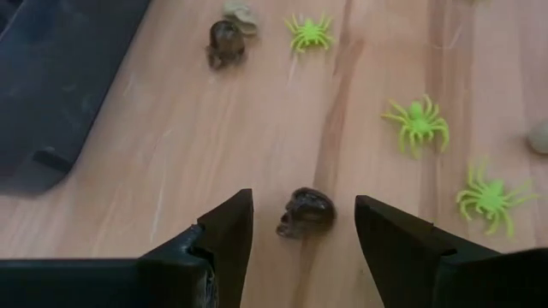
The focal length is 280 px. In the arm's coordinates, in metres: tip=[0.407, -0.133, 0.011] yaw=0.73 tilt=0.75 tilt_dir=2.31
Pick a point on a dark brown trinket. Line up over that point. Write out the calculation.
Dark brown trinket: at (309, 216)
Going straight down, the gripper lands at: (301, 207)
Error right in the picture ≈ 0.004 m
Error up in the picture ≈ -0.003 m
Picture right, in the arm's axes = (cos(yaw), sin(yaw)) = (cos(0.73), sin(0.73)) = (0.745, 0.667)
Picture up, in the arm's axes = (-sin(yaw), cos(yaw)) = (-0.667, 0.745)
Move = error right · picture right + error up · picture up = 0.004 · (0.745, 0.667) + (-0.003) · (-0.667, 0.745) = (0.005, 0.000) m
New position = tip + move = (0.407, -0.133) + (0.005, 0.000) = (0.412, -0.133) m
Distance to move = √(0.005² + 0.000²) = 0.005 m
Lined up before the move (within 0.02 m)? 0.005 < 0.02, so yes
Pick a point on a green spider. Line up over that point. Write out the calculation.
Green spider: at (421, 122)
Going straight down, the gripper lands at: (301, 207)
Error right in the picture ≈ 0.059 m
Error up in the picture ≈ 0.042 m
Picture right, in the arm's axes = (cos(yaw), sin(yaw)) = (cos(0.73), sin(0.73)) = (0.745, 0.667)
Picture up, in the arm's axes = (-sin(yaw), cos(yaw)) = (-0.667, 0.745)
Move = error right · picture right + error up · picture up = 0.059 · (0.745, 0.667) + 0.042 · (-0.667, 0.745) = (0.016, 0.071) m
New position = tip + move = (0.407, -0.133) + (0.016, 0.071) = (0.423, -0.062) m
Distance to move = √(0.016² + 0.071²) = 0.073 m
Lined up before the move (within 0.02 m)? 0.073 ≥ 0.02, so no
